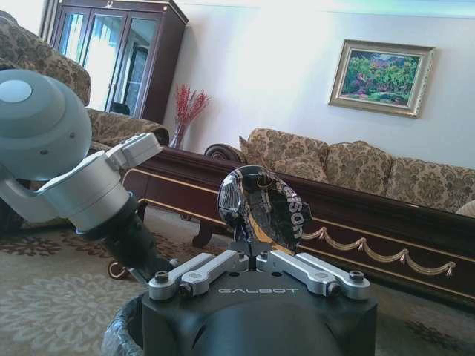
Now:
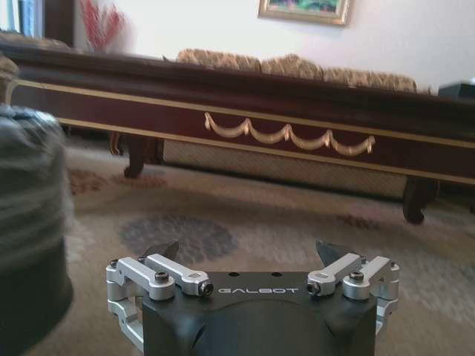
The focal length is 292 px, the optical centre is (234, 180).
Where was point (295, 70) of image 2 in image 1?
[363, 155]
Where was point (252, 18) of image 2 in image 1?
[323, 105]
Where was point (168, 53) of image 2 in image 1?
[243, 131]
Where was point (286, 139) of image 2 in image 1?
[360, 248]
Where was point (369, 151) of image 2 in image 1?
[448, 274]
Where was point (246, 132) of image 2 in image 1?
[320, 236]
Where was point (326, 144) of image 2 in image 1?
[401, 261]
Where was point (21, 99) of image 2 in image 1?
[131, 181]
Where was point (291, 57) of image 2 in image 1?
[359, 143]
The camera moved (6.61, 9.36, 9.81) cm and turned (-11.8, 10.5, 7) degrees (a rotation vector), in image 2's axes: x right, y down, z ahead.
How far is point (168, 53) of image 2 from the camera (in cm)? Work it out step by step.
In image 1: (243, 131)
Lens distortion: small
Corrected for the turn = (243, 131) rotated by (11.8, -10.5, -7) degrees = (178, 67)
Disparity in y = 67 - 53 = 14 px
Pixels from centre = 67 - 180 = -113 px
Depth = (focal length · move down - pixels from centre · move ahead) / disparity = (292 · 9.36 - (-113) · 9.81) / 14 = (2733.12 - (-1108.53)) / 14 = 3841.65 / 14 = 274.4 cm
